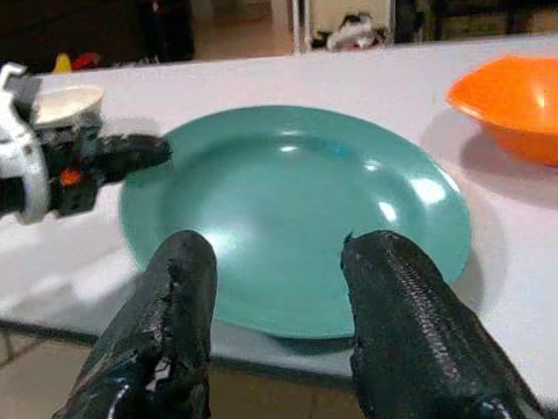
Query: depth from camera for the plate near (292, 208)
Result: about 34.2 centimeters
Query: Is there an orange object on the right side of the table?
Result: Yes, there is an orange object on the right side of the table.
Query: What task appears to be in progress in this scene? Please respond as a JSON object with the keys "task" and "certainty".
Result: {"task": "Handling or arranging dishware on a table with robotic grippers", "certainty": "moderate"}
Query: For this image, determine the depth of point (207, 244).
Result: about 9.5 centimeters
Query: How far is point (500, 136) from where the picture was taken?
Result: about 38.8 centimeters
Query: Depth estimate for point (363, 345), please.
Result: about 7.7 centimeters
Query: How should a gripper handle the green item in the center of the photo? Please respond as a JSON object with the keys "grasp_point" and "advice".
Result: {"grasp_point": "rim", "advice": "Pinch the rim gently between the fingers and keep the item level while lifting, as its smooth surface may slip."}
